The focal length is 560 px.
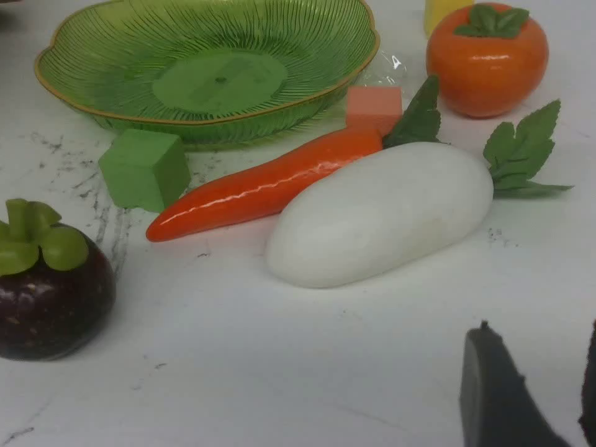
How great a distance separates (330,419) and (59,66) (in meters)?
0.331

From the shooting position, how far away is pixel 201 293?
0.970 feet

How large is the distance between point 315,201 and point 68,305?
122mm

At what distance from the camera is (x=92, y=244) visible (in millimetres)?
266

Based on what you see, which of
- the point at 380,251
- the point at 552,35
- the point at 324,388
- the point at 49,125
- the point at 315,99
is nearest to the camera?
the point at 324,388

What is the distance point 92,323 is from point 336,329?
112mm

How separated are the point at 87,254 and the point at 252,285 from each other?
8.2 centimetres

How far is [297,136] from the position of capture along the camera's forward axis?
1.300 feet

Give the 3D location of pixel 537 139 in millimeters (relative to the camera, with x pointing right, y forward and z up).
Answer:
(134, 311, 47)

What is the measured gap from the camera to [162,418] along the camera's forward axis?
244 millimetres

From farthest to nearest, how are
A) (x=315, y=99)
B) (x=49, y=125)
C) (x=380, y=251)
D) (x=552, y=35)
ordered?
(x=552, y=35) > (x=49, y=125) > (x=315, y=99) > (x=380, y=251)

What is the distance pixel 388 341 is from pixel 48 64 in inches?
12.47

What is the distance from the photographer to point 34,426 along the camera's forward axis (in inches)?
9.70

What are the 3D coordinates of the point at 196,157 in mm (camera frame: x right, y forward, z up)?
(-68, 385, 45)

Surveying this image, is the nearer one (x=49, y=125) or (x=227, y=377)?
(x=227, y=377)

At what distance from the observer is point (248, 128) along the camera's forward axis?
0.364 meters

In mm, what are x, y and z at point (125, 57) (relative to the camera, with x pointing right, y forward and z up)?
(-145, 486, 140)

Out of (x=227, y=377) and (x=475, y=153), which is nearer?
(x=227, y=377)

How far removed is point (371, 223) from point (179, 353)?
11.0 cm

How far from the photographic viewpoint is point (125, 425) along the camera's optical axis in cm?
24.3

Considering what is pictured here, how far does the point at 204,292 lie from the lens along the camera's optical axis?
0.969 ft

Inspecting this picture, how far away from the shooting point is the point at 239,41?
0.509m

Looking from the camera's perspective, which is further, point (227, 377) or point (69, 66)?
point (69, 66)
